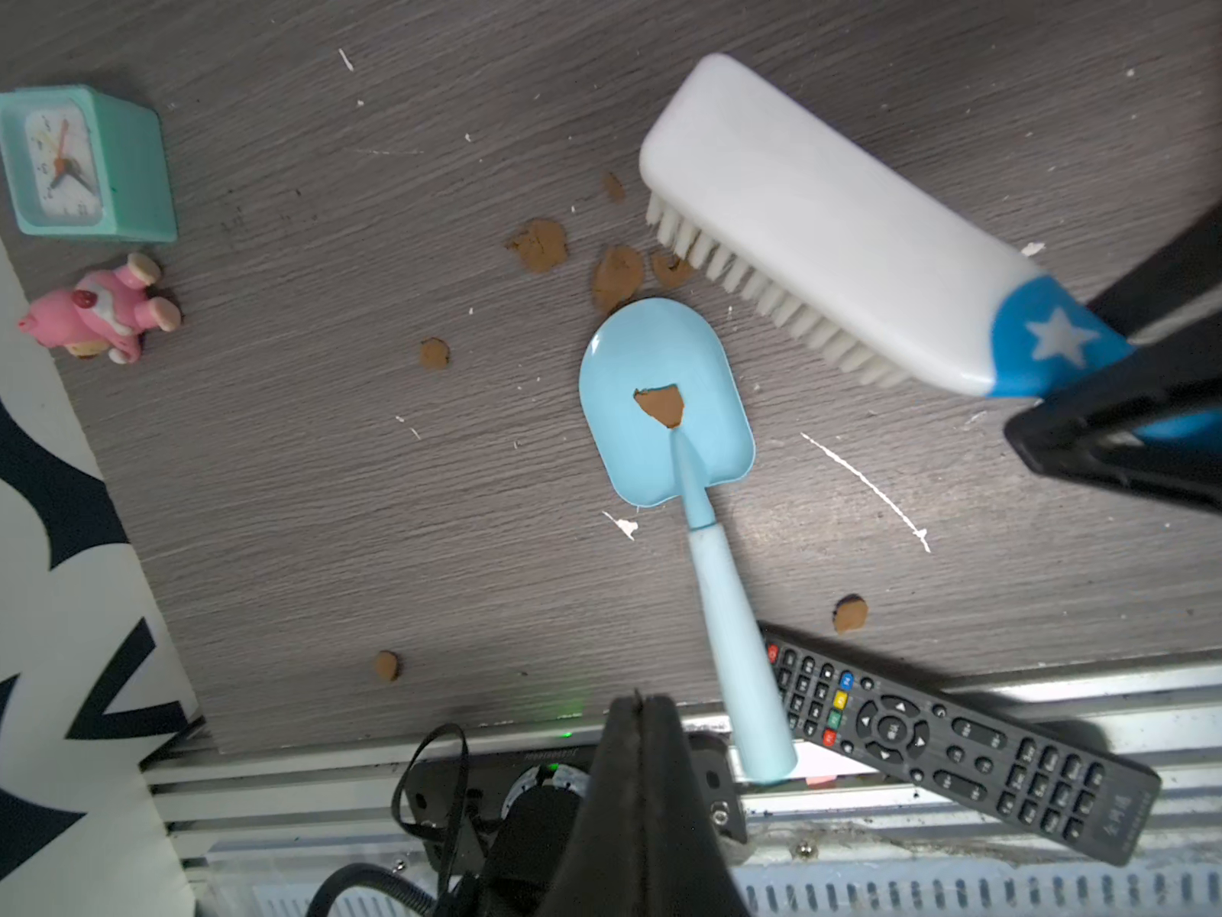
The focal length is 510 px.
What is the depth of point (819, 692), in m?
0.244
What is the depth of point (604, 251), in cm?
23.3
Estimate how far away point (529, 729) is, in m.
0.292
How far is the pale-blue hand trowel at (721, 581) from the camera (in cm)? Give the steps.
Physical span ~ 21.2 cm
Opposite edges: (628, 305), (786, 775)
Span in the image = sqrt((786 - 628)**2 + (775 - 305)**2) = 496 px
Depth = focal length * physical span / span in the image = 510 * 21.2 / 496 = 21.8 cm
